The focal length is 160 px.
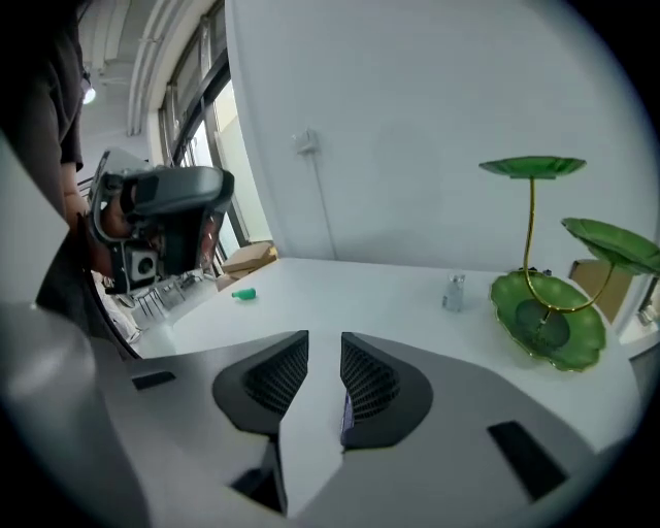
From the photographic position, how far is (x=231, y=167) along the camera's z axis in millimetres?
1316

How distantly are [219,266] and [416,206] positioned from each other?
289.8cm

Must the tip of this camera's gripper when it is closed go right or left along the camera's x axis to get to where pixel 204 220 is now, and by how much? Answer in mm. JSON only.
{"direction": "left", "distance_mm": 94}

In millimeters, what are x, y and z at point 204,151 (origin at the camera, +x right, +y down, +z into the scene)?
(-1494, -1321, 1406)

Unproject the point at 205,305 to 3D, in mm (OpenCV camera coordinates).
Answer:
(-475, 192, 514)

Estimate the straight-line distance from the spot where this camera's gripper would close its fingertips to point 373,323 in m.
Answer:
0.225

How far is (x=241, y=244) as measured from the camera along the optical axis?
1.648 meters

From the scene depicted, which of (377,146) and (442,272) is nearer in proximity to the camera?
(442,272)

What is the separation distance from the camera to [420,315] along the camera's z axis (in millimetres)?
270

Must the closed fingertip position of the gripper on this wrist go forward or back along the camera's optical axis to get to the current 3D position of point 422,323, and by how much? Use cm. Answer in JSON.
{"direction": "forward", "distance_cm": 14.5}

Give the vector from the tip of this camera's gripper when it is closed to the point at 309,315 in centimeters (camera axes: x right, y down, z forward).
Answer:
(-3.0, 8.6, 25.5)

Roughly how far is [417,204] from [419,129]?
0.246 meters

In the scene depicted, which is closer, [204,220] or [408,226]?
[204,220]

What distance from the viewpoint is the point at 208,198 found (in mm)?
89

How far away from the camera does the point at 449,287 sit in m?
0.246

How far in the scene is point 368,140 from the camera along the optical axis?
1.474 ft

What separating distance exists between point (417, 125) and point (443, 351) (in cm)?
59.2

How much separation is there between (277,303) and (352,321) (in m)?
0.232

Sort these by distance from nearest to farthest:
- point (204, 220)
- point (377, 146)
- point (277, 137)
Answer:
point (204, 220), point (377, 146), point (277, 137)

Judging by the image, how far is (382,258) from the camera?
0.622m

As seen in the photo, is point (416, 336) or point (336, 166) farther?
point (336, 166)

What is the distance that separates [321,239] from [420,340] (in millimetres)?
592

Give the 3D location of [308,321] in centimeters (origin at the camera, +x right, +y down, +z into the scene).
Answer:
(-3.8, 14.7, 34.3)

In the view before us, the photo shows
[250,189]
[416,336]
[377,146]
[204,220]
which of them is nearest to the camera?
[204,220]

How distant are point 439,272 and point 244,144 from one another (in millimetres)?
1038

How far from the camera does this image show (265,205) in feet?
2.614

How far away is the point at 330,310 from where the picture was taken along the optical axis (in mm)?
358
